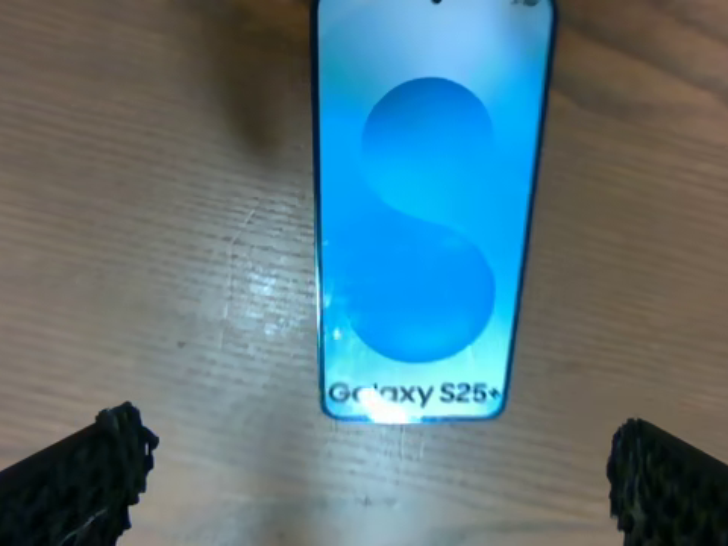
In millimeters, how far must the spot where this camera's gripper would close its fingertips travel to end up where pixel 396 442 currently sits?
125

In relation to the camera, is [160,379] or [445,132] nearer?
[445,132]

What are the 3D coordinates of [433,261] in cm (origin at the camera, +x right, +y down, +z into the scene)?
(2.5, -0.4, 17.6)

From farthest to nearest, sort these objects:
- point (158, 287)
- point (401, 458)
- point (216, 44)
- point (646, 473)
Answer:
point (401, 458)
point (158, 287)
point (216, 44)
point (646, 473)

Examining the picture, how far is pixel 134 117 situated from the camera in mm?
164

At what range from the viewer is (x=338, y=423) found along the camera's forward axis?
0.687 feet

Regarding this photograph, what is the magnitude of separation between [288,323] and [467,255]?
2.87 inches

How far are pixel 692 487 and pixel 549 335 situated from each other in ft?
0.417

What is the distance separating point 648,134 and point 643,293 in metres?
0.062

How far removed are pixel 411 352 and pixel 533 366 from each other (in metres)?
0.054

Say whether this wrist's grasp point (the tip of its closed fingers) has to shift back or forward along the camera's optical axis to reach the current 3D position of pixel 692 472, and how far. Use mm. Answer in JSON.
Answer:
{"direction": "back", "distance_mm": 22}

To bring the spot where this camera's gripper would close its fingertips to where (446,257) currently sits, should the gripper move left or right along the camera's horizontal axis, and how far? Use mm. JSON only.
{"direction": "right", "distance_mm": 28}

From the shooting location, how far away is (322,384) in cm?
19.4

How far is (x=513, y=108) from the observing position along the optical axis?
15.8 centimetres

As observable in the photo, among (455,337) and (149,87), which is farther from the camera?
(455,337)

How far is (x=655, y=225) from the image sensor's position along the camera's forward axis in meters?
0.181

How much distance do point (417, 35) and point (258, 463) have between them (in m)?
0.180

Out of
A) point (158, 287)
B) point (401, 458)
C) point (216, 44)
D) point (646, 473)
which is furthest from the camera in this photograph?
point (401, 458)

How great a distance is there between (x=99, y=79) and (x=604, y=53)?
0.541ft

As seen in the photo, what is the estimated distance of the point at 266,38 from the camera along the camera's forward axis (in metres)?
0.156

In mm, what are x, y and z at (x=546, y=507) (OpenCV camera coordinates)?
(87, 111, 229)

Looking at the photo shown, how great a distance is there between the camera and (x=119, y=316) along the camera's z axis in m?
0.189

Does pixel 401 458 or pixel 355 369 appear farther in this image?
pixel 401 458

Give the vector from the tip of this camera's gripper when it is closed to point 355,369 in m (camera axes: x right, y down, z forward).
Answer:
(-0.005, 0.003, 0.096)

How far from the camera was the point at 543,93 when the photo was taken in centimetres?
15.9

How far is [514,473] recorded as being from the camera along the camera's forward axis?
0.222m

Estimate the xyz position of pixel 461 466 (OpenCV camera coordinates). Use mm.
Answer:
(44, 87, 219)
